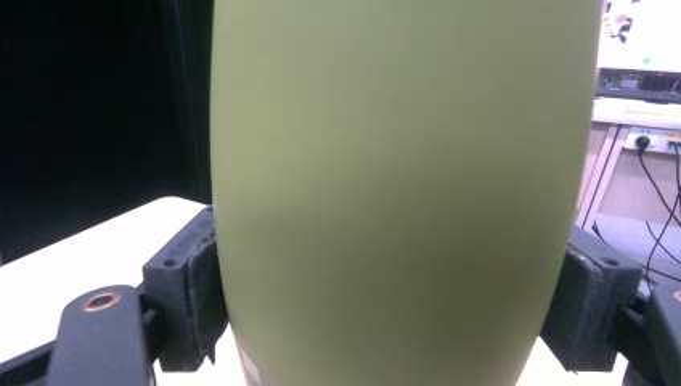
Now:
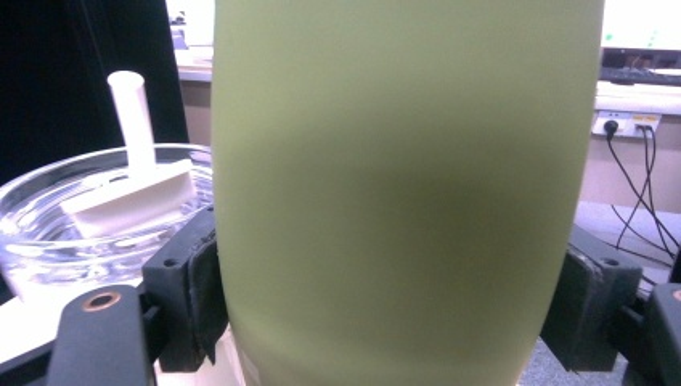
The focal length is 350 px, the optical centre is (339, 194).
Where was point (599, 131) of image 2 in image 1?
[631, 145]
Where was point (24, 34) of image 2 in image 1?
[132, 36]
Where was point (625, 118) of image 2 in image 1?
[657, 134]
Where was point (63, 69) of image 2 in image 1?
[154, 66]
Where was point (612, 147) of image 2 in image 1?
[644, 162]
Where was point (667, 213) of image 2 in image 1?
out of view
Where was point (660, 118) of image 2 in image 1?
out of view
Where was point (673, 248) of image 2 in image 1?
out of view
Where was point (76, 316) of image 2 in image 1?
on the gripper
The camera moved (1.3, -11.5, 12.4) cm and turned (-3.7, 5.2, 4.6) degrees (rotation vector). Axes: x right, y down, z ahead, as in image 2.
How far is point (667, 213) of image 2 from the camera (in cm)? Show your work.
Match in image 1: out of view, so can't triangulate
Depth ≈ 121.9 cm
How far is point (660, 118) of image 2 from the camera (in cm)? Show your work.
Match in image 1: out of view, so can't triangulate
Depth ≈ 111.3 cm
